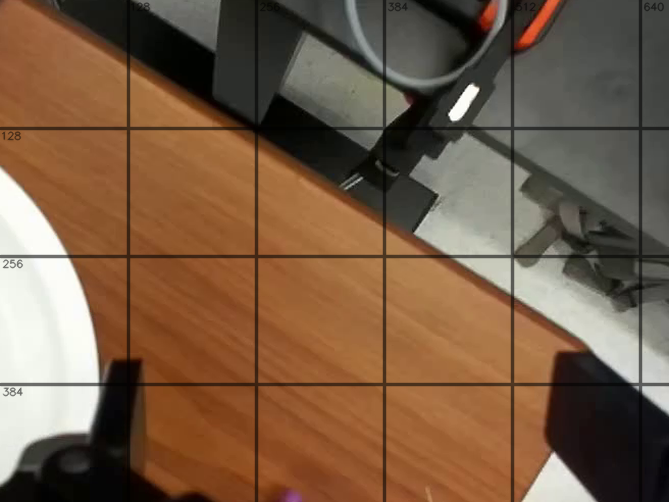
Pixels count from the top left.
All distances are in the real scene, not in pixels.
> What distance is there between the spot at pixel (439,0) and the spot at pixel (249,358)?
The distance is about 8.1 in.
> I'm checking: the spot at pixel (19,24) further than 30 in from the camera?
nope
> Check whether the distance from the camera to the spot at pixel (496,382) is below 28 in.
yep
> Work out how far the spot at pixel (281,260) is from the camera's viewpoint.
I'd say 13.6 in.
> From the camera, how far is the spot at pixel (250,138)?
13.6 in, roughly.
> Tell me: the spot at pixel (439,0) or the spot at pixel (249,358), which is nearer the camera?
The spot at pixel (249,358) sits closer.
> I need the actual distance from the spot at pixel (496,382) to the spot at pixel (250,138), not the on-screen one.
roughly 6.3 in
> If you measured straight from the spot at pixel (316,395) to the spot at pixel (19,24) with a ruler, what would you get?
Just about 8.5 in.
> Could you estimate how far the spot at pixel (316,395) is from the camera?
Looks like 13.7 in.
